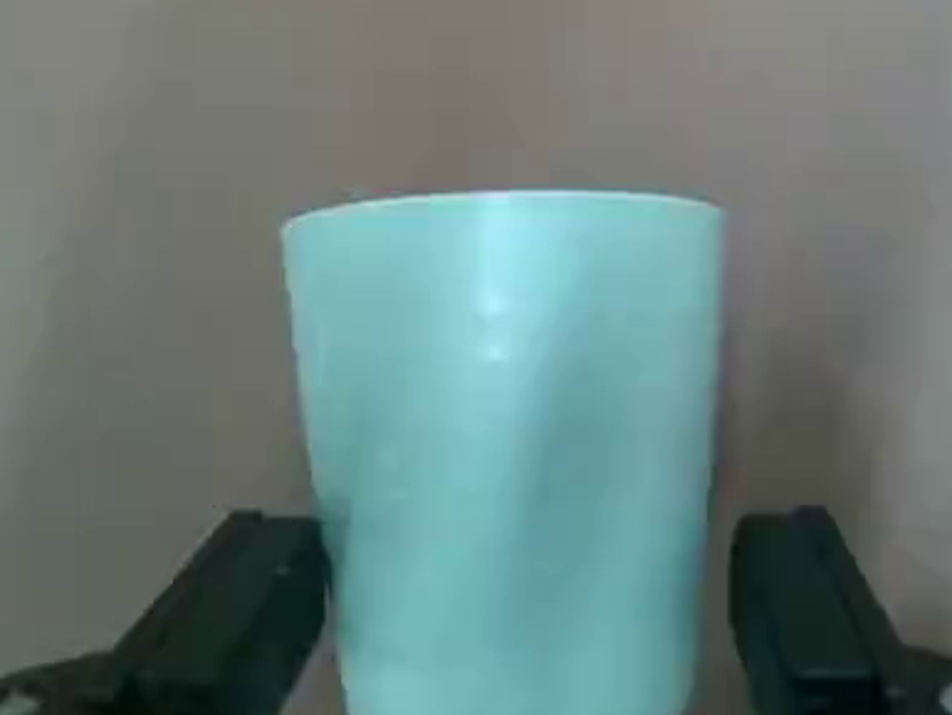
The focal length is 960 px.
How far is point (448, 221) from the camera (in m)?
0.133
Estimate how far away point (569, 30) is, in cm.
21.5
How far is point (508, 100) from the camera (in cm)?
21.4
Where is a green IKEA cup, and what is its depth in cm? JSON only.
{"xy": [508, 350], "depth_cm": 13.3}
